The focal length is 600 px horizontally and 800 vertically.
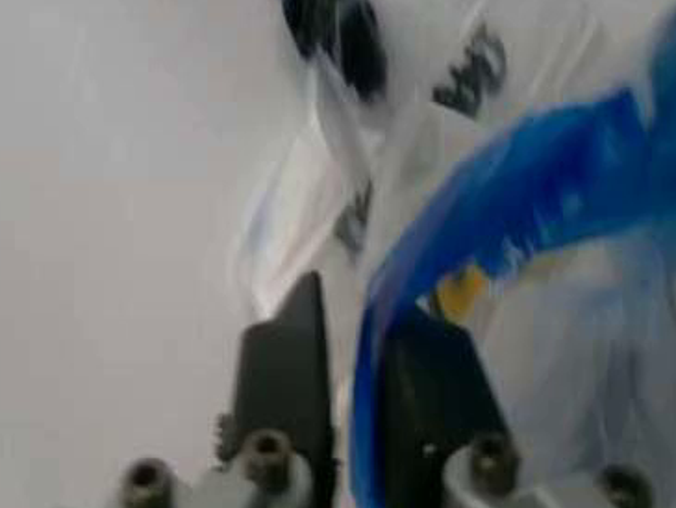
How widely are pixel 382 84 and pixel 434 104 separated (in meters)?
0.05

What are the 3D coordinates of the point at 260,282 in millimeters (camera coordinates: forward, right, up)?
(414, -55, -16)

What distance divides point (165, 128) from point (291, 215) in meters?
0.10

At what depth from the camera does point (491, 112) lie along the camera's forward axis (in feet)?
1.54

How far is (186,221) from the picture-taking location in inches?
16.32

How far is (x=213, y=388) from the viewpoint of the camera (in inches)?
16.21

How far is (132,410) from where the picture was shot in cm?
39.3

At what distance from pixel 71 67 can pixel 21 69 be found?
0.104 ft

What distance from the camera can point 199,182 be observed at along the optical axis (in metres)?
0.42

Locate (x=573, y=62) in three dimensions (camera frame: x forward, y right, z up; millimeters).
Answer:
(480, 178, 108)

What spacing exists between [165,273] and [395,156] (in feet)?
0.57

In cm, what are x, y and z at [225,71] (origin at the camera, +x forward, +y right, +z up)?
(43.2, -8.2, 9.7)

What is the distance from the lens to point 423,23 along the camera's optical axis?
0.46 metres

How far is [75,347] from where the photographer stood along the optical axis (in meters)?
0.39

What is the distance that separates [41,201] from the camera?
385mm

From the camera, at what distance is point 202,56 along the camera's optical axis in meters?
0.43

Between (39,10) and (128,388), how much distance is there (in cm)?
19.9

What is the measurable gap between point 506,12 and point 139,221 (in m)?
0.29
